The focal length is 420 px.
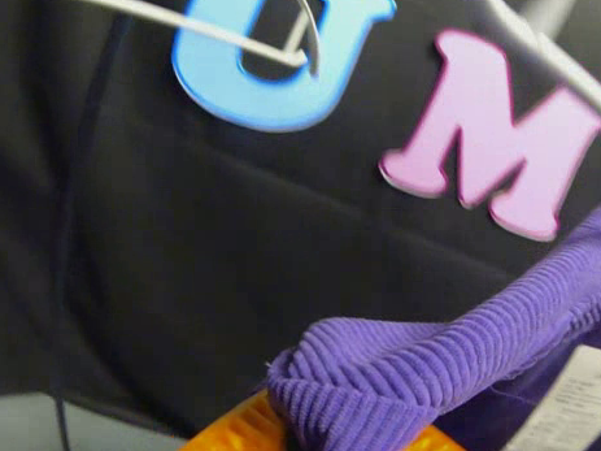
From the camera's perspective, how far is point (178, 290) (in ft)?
2.47

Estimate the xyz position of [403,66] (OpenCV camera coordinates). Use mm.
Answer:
(153, -266, 563)

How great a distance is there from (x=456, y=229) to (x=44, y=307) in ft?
2.83

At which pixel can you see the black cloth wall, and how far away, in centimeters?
[8,164], 65.1 centimeters

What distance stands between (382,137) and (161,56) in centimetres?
38.8

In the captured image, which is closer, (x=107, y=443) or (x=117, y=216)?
(x=117, y=216)

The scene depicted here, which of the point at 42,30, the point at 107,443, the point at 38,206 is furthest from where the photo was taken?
the point at 107,443

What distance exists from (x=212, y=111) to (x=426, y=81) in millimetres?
336

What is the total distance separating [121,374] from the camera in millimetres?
870

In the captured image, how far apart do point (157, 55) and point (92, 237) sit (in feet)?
1.33

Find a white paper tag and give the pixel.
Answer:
(571, 407)

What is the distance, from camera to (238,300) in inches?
29.10

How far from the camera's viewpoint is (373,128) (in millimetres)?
601

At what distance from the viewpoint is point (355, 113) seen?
0.60 m

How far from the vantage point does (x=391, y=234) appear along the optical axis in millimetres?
653

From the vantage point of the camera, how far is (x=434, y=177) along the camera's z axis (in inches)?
24.43

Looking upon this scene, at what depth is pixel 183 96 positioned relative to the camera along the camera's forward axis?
24.49 inches

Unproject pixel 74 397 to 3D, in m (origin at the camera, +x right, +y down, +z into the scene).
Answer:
(-0.626, 0.559, 0.947)

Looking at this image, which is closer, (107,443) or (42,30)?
(42,30)
